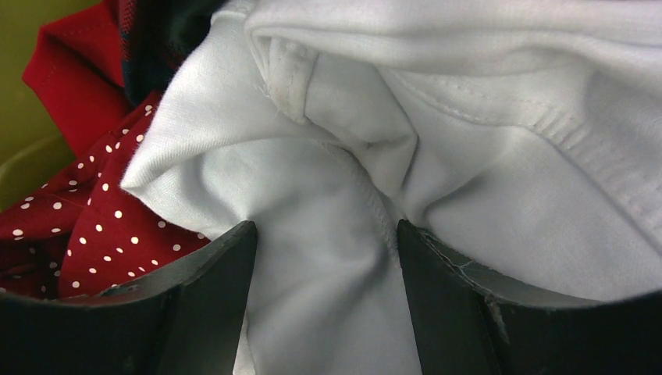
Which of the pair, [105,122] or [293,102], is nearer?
[293,102]

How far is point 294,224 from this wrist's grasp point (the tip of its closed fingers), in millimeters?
19

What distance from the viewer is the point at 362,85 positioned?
0.372 ft

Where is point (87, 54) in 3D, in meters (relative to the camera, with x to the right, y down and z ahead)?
(-0.096, -0.053, 0.132)

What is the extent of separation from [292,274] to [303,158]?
0.152 ft

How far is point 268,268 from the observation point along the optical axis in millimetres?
137

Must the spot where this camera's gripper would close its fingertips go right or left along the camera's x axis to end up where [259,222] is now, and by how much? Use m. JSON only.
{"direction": "left", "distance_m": 0.026}

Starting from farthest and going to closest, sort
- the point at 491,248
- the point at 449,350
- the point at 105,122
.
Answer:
1. the point at 105,122
2. the point at 491,248
3. the point at 449,350

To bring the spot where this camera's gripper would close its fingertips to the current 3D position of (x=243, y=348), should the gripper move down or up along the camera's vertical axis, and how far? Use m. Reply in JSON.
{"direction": "down", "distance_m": 0.047}

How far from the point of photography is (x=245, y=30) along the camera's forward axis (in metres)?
0.11

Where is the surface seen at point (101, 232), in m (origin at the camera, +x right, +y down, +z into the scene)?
(-0.102, 0.020, 0.150)

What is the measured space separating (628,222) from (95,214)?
0.20 m

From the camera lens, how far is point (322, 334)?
13.0 cm

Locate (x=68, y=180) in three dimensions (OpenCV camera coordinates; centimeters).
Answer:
(-13.8, -0.4, 17.7)

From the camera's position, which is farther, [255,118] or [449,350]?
[255,118]

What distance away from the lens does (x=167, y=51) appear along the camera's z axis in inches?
5.01

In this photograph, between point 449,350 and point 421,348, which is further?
point 421,348

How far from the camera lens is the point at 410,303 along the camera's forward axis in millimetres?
127

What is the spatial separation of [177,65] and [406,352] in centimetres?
14.4

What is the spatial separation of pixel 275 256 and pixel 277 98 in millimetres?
62

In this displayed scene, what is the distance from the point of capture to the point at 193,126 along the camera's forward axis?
115 mm

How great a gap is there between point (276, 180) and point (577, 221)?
4.00 inches

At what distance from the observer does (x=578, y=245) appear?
0.10 metres

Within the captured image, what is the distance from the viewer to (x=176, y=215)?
0.426 feet

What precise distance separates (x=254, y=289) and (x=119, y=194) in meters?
0.07

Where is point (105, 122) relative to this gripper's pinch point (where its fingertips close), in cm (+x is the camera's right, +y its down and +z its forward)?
(-10.2, -4.7, 0.5)

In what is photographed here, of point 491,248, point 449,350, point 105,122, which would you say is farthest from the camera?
point 105,122
